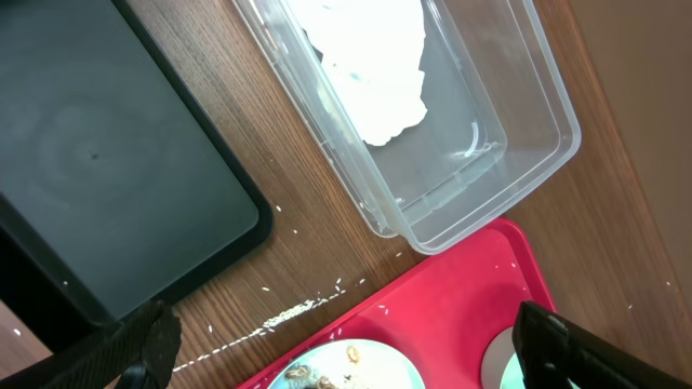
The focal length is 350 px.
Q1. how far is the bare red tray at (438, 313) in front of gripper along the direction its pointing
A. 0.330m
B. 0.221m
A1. B.

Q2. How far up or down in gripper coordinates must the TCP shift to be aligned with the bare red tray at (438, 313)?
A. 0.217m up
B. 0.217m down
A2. B.

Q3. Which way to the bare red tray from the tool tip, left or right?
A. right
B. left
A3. A.

